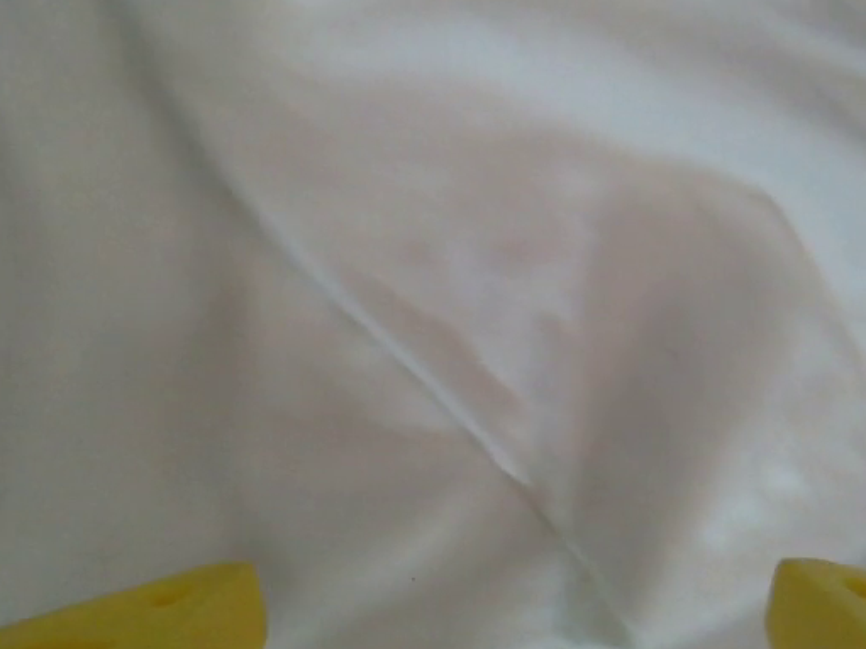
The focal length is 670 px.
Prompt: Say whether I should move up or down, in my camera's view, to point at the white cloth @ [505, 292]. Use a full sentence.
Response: Seen from the hand camera, aiming at the white cloth calls for a shift up.

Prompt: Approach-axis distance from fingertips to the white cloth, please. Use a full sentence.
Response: The axial distance from the jaws to the white cloth is 3.5 inches.

